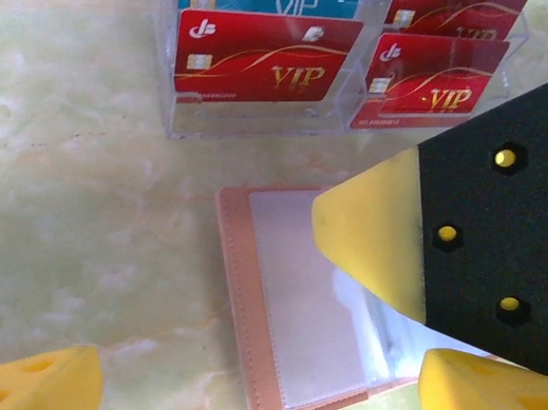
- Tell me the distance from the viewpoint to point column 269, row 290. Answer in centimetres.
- I'd estimate 19.7 centimetres.
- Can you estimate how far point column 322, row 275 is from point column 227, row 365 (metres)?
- That's roughly 0.062 metres.
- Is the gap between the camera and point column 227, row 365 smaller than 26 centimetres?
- Yes.
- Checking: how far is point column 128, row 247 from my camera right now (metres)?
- Depth: 0.183 metres.
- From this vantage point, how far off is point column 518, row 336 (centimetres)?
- Maybe 7.6 centimetres.
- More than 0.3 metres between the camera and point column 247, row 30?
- No.
